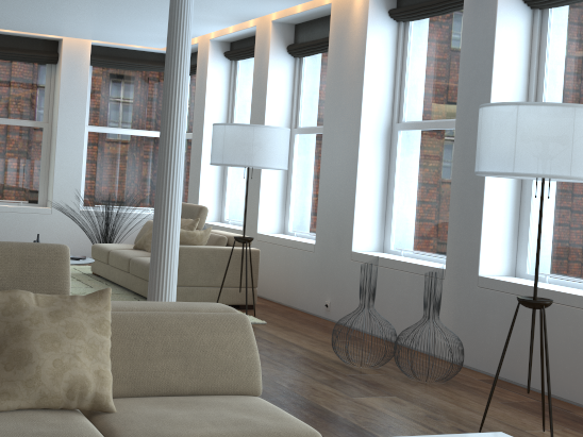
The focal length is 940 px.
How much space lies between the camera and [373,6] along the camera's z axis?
27.8 feet

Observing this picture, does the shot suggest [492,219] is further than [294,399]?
Yes

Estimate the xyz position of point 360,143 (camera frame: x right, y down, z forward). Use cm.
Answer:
(61, -68, 849)

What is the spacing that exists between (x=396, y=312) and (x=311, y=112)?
305 centimetres

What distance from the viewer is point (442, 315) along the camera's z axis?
287 inches

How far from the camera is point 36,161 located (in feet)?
42.2

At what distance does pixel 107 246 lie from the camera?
10.6 m

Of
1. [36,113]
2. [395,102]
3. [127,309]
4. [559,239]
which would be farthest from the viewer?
[36,113]

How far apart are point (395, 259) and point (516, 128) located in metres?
3.23

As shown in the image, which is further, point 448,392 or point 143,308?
point 448,392

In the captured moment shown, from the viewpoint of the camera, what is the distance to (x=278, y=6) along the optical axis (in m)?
9.39

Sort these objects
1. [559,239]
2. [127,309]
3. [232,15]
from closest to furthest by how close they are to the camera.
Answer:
[127,309]
[559,239]
[232,15]

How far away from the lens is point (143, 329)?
3.71 metres

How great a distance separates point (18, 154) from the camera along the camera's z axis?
41.8ft

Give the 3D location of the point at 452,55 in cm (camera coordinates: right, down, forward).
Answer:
(133, -135, 792)

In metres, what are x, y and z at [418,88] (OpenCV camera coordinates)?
(1.11, -1.14, 8.35)

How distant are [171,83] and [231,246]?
3468 mm

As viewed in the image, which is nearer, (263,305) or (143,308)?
(143,308)

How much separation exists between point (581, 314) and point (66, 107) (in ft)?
27.9

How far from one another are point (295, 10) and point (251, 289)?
295cm

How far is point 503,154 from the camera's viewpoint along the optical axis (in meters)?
4.81

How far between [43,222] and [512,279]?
761 cm

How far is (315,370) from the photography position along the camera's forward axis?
6.42 meters
